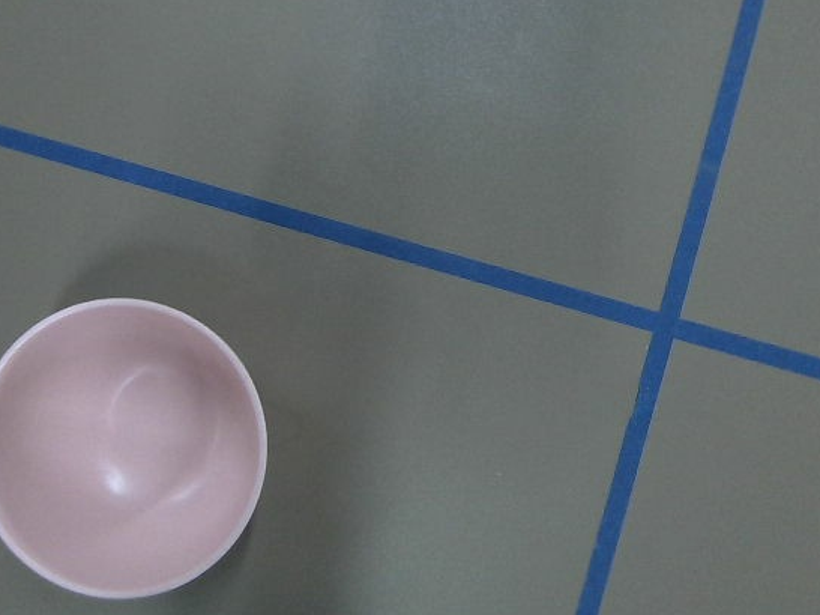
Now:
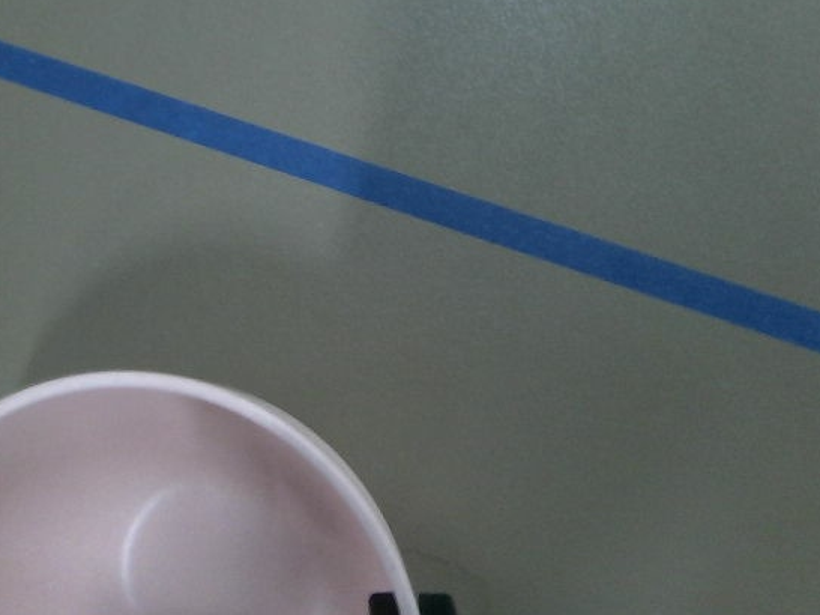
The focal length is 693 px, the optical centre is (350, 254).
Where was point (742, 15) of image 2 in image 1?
[433, 102]
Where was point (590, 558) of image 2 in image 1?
[363, 394]
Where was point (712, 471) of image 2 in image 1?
[425, 344]
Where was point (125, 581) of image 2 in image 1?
[107, 418]
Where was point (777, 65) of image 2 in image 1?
[451, 128]
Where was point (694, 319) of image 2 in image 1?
[413, 263]
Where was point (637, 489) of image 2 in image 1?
[386, 355]
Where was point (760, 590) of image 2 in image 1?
[452, 406]
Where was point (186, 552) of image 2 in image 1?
[142, 401]
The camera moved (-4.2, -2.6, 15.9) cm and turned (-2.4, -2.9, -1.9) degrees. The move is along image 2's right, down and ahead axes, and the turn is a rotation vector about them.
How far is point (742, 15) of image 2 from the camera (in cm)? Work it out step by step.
In image 1: (433, 102)
Lens distortion: small
Corrected for the turn = (433, 102) rotated by (2.4, 2.9, 1.9) degrees = (475, 73)
Disparity in x = 475 - 742 = -267 px
Pixels from centre = 475 - 350 = 125 px
Depth = (focal length · move right - pixels from centre · move ahead) / disparity = (693 · (-4.2) - 125 · 15.9) / (-267) = (-2910.6 - 1987.5) / (-267) = -4898.1 / (-267) = 18.3 cm
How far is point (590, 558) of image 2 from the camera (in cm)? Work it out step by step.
In image 1: (363, 394)
Lens distortion: small
Corrected for the turn = (363, 394) rotated by (2.4, 2.9, 1.9) degrees = (394, 365)
Disparity in x = 394 - 590 = -196 px
Pixels from centre = 394 - 350 = 44 px
Depth = (focal length · move right - pixels from centre · move ahead) / disparity = (693 · (-4.2) - 44 · 15.9) / (-196) = (-2910.6 - 699.6) / (-196) = -3610.2 / (-196) = 18.4 cm
